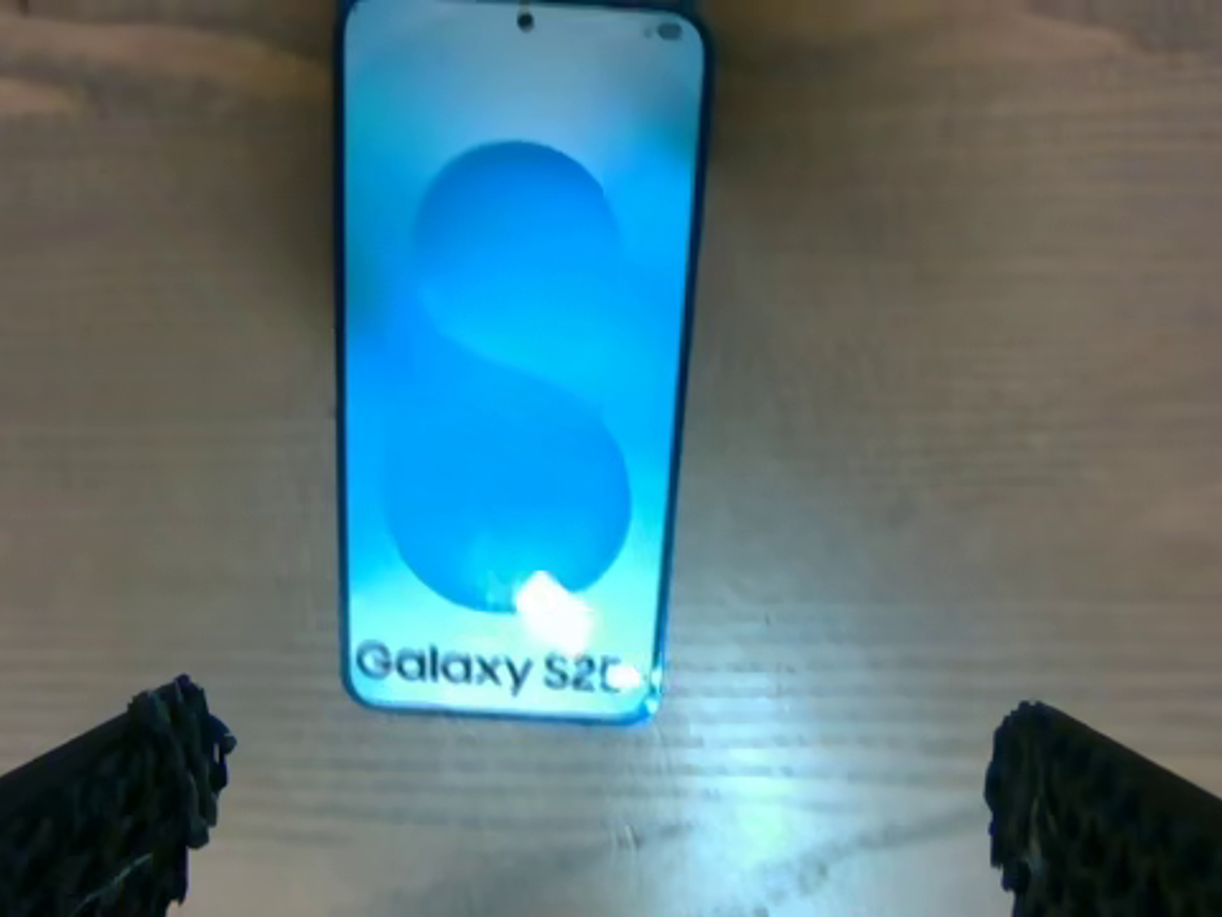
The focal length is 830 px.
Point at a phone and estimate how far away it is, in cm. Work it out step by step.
Position in the image: (523, 118)
Endpoints: (339, 361), (686, 361)
Apparent size = 686 - 339 = 347 px
Actual size ≈ 7.3 cm
Distance from the camera = focal length · actual size / apparent size = 830 · 7.3 / 347 = 17.5 cm
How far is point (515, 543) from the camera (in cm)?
18.4
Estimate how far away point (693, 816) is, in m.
0.21
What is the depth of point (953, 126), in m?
0.17
